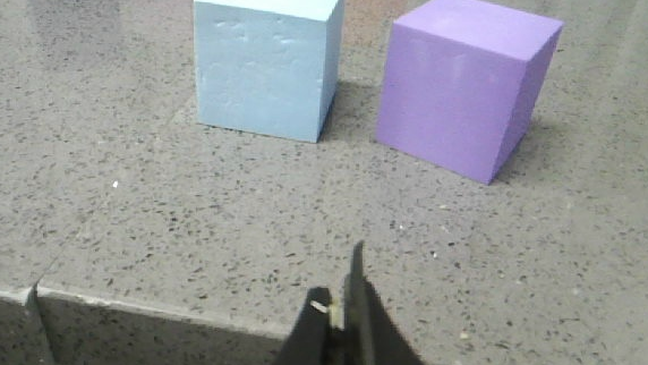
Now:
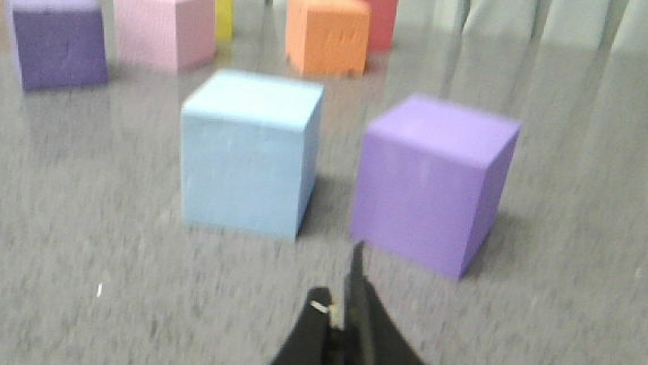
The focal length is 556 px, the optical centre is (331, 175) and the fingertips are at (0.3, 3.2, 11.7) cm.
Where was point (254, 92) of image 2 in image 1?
out of view
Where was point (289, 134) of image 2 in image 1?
[309, 30]
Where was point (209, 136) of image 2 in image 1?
[223, 29]
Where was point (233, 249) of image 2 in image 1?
[253, 149]
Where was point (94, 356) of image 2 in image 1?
[112, 246]
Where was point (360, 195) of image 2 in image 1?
[386, 98]
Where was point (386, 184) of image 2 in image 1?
[415, 84]
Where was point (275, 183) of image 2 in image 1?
[295, 82]
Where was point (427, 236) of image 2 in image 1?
[458, 138]
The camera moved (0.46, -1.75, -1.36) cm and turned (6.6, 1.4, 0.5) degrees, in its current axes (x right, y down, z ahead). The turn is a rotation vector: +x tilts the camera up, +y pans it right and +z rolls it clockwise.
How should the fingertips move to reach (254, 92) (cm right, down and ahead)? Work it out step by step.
In image 1: out of view, so can't triangulate
Depth ≈ 28.3 cm
Right of the camera = (x - centre x) · depth / focal length = (254 - 331) · 28.3 / 556 = -3.9 cm
Down from the camera = (y - centre y) · depth / focal length = (92 - 175) · 28.3 / 556 = -4.2 cm
Offset = (right, down, depth) - fingertips = (-3.9, -4.2, 28.3) - (0.3, 3.2, 11.7) = (-4.2, -7.4, 16.6) cm
Between the fingers? no
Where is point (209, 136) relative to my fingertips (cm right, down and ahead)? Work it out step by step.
In image 1: (223, 29)
Lens distortion: small
With the camera's turn undone = (223, 29) rotated by (-6.6, -1.4, -0.5) degrees = (211, 96)
Shift in y = 96 - 136 = -40 px
Pixels from centre = 96 - 175 = -79 px
Depth = (focal length · move down - pixels from centre · move ahead) / shift = (556 · (-1.75) - (-79) · (-1.36)) / (-40) = (-973 - 107.44) / (-40) = -1080.44 / (-40) = 27.0 cm
Right of the camera = (x - centre x) · depth / focal length = (209 - 331) · 27.0 / 556 = -5.9 cm
Down from the camera = (y - centre y) · depth / focal length = (136 - 175) · 27.0 / 556 = -1.9 cm
Offset = (right, down, depth) - fingertips = (-5.9, -1.9, 27.0) - (0.3, 3.2, 11.7) = (-6.2, -5.1, 15.3) cm
Between the fingers? no
